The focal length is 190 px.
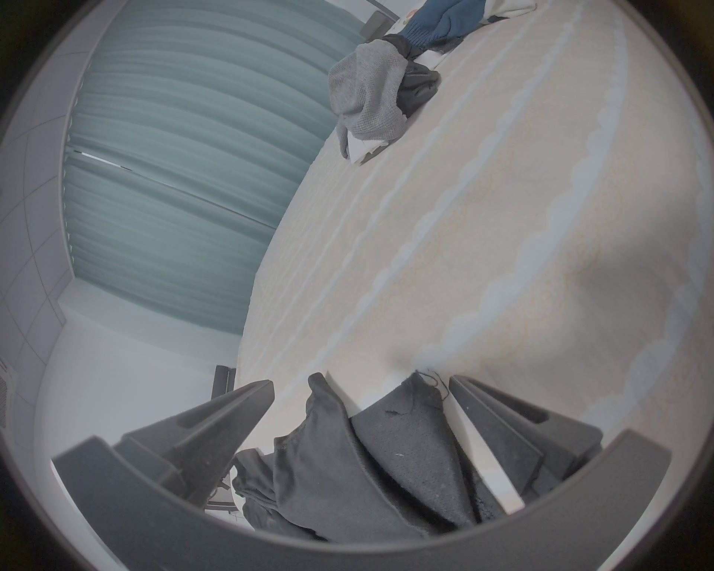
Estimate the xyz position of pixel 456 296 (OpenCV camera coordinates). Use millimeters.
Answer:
(60, 6, 107)

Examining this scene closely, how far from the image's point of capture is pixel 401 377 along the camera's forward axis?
0.119m

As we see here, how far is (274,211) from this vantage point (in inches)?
55.34

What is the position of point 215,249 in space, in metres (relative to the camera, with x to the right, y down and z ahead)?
(-1.293, -0.331, 1.510)

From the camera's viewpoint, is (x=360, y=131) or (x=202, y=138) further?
(x=202, y=138)

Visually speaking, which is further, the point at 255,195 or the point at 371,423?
the point at 255,195

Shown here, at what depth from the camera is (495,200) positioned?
0.326ft

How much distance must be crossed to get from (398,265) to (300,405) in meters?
0.208

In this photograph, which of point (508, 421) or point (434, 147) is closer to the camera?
point (508, 421)

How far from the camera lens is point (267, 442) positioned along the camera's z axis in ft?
0.913

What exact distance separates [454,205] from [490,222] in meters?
0.034

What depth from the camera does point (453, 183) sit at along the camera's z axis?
131mm

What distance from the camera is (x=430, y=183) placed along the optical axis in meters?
0.151

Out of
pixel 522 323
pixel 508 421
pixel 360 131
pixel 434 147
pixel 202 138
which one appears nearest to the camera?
pixel 508 421

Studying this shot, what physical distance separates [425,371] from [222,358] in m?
2.680

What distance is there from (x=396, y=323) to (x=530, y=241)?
10.0 centimetres

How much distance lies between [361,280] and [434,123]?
0.199 meters

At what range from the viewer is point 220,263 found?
1.616m

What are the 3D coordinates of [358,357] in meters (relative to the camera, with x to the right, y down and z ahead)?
(0.001, 0.062, 0.160)

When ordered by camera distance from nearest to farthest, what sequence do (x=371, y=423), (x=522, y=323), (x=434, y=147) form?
1. (x=522, y=323)
2. (x=371, y=423)
3. (x=434, y=147)

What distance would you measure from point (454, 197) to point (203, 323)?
110.72 inches

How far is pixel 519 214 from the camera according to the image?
0.279 feet

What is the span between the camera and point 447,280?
0.116 metres
